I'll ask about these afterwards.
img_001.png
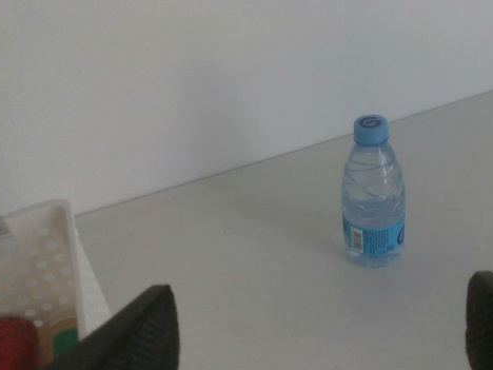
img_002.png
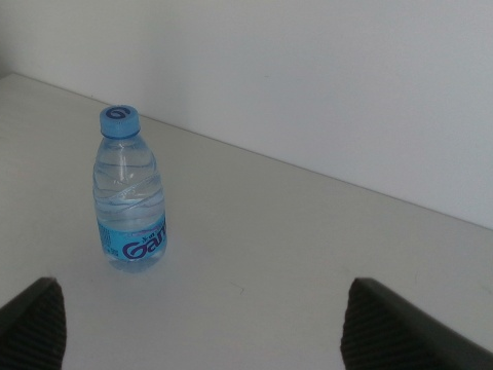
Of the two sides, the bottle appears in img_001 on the right.
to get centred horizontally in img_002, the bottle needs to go right.
